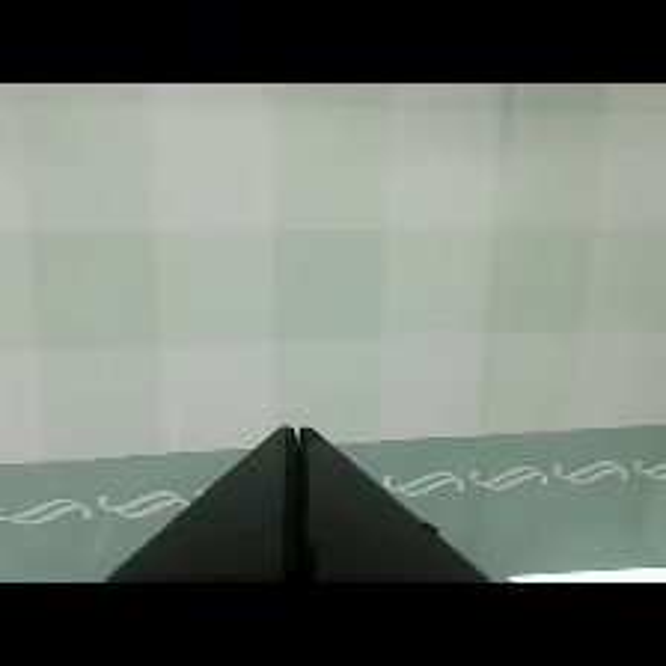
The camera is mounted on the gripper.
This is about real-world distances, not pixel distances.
<question>Can you measure pixel x=289, y=132 to pixel x=81, y=515? Roughly is fine. Tell me briefly.</question>
<answer>Roughly 15 cm in a straight line.</answer>
<question>How much distance separates the camera from pixel x=310, y=215? Roughly is fine. Tell me briefly.</question>
<answer>Depth: 24 cm.</answer>
<question>What distance separates pixel x=390, y=408 from pixel x=441, y=405? Roughly is fine. Tell me briefly.</question>
<answer>Around 2 cm.</answer>
<question>How far from the camera would you say pixel x=605, y=331 is? Roughly is fine. Tell me briefly.</question>
<answer>It's 27 cm away.</answer>
